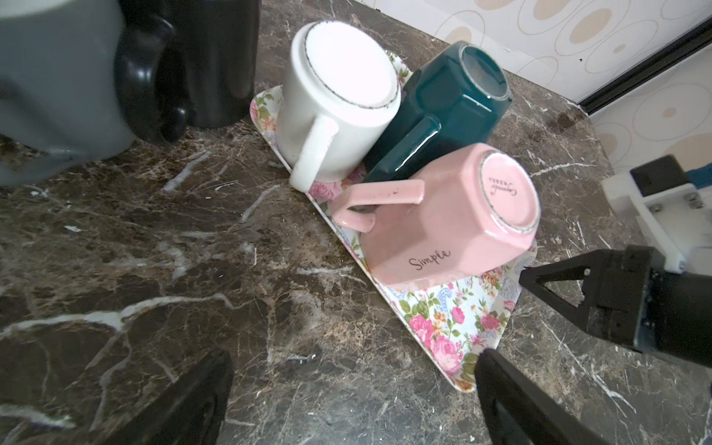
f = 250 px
(1) From this vantage point, how far off is the tray at pixel <451, 327> (centimeters)? No need to be exact.
Solution: Approx. 23 centimeters.
(2) What's the camera's distance to the spot at <123, 323> (centimeters)? No need to be exact.
Solution: Approx. 14 centimeters.
(3) Estimate the real-world distance between the tray at pixel <451, 327> and the spot at <362, 346>. Give it in centimeters. No need to be exact.
Solution: Approx. 9 centimeters.
(4) camera to the spot at <362, 346> distance pls
Give it in centimeters. No need to be exact.
Solution: Approx. 20 centimeters.
(5) Is it the spot at <241, 65> or the spot at <240, 159> that's farther from the camera?
Solution: The spot at <240, 159>.
(6) Hey, which is nearer the camera, the spot at <260, 203> or the spot at <217, 54>?
Solution: The spot at <217, 54>.
(7) Estimate the distance from the camera to the spot at <625, 286>. Give it in centimeters. No need to be exact.
Solution: Approx. 18 centimeters.
(8) Measure the straight-line distance from the spot at <241, 65> to the spot at <260, 203>. Give it in centimeters. No need to be exact.
Solution: Approx. 9 centimeters.
